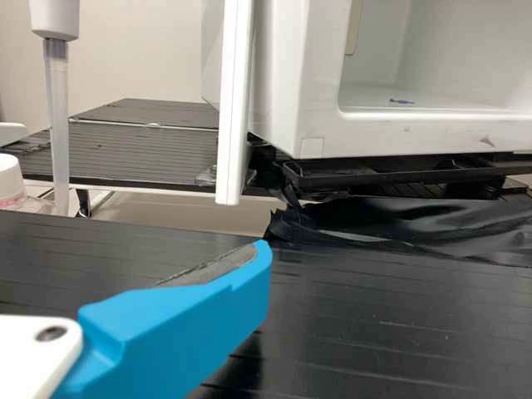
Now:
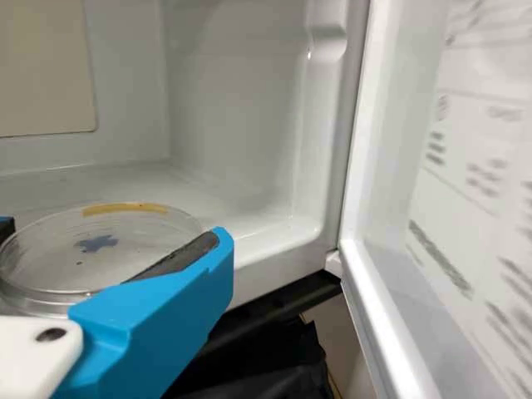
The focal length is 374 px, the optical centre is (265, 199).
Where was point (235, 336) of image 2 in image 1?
[473, 170]
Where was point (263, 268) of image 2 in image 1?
[501, 126]
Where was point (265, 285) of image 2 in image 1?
[498, 142]
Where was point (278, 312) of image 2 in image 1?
[503, 165]
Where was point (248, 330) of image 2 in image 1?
[482, 169]
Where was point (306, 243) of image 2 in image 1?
out of view
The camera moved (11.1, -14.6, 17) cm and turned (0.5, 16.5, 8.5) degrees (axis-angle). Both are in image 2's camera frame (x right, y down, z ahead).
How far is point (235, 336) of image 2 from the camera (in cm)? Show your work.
Match in image 1: (473, 170)
Lens distortion: small
Without the rotation = (473, 170) rotated by (-0.5, -16.5, -8.5) degrees = (343, 156)
Shift in y = 156 - 336 = -180 px
Pixels from centre = 156 - 199 = -43 px
Depth = (focal length * move down - pixels from centre * move ahead) / shift = (374 * (-14.6) - (-43) * 17) / (-180) = (-5460.4 - (-731)) / (-180) = -4729.4 / (-180) = 26.3 cm
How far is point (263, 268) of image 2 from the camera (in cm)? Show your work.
Match in image 1: (501, 126)
Lens distortion: small
Without the rotation = (501, 126) rotated by (-0.5, -16.5, -8.5) degrees = (360, 115)
Shift in y = 115 - 268 = -153 px
Pixels from centre = 115 - 199 = -84 px
Depth = (focal length * move down - pixels from centre * move ahead) / shift = (374 * (-14.6) - (-84) * 17) / (-153) = (-5460.4 - (-1428)) / (-153) = -4032.4 / (-153) = 26.4 cm
